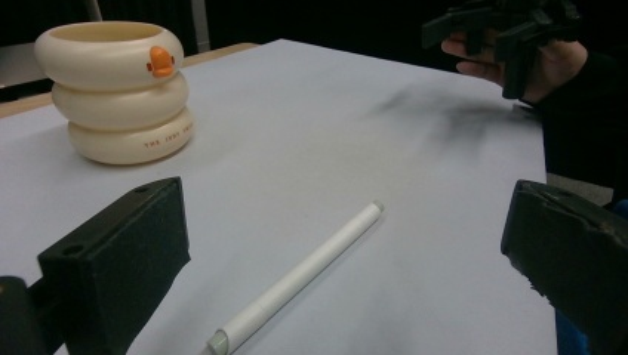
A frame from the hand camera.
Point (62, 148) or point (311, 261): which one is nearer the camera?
Point (311, 261).
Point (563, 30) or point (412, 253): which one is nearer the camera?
Point (412, 253).
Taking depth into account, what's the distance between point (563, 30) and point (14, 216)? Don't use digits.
Forty-six centimetres.
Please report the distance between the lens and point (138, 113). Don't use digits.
Twenty-five centimetres.
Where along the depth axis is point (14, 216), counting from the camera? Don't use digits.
Twenty-two centimetres.
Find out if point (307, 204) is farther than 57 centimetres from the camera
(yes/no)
No.
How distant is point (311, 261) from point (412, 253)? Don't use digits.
Seven centimetres.
